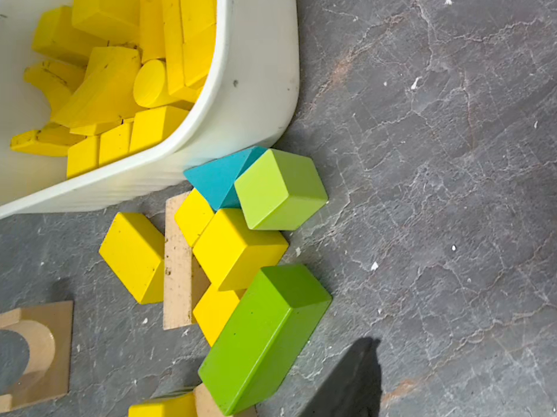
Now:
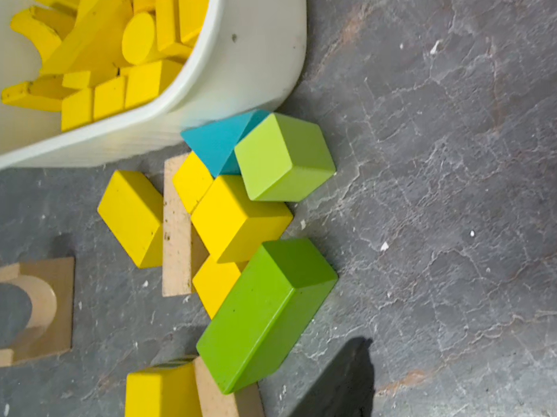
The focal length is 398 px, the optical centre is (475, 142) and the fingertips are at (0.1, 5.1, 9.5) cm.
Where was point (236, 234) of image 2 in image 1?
[236, 262]
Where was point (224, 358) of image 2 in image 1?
[225, 382]
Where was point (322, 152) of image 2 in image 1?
[315, 182]
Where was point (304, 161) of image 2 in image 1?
[299, 191]
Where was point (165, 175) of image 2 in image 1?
[166, 213]
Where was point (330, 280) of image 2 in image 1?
[324, 301]
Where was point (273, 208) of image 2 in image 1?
[270, 236]
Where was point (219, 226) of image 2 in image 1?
[219, 256]
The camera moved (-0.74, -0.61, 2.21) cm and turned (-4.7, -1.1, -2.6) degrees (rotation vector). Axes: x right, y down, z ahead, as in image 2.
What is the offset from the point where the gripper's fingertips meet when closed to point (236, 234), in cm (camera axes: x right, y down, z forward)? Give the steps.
Match in image 1: (236, 262)
Lens distortion: small, but non-square pixels can throw off triangulation
Depth: about 19.4 cm
Right of the camera: about -11.7 cm
Down from the camera: about 4.2 cm
From the fingertips = (right, down, depth) - fingertips = (-11.7, 4.2, 19.4) - (0.1, 5.1, 9.5) = (-11.8, -0.9, 9.9) cm
Between the fingers? no
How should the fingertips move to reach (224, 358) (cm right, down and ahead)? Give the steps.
Match in image 1: (225, 382)
Lens distortion: small, but non-square pixels can throw off triangulation
Depth: about 18.6 cm
Right of the camera: about -11.8 cm
Down from the camera: about 9.5 cm
From the fingertips = (right, down, depth) - fingertips = (-11.8, 9.5, 18.6) - (0.1, 5.1, 9.5) = (-11.9, 4.4, 9.1) cm
Between the fingers? no
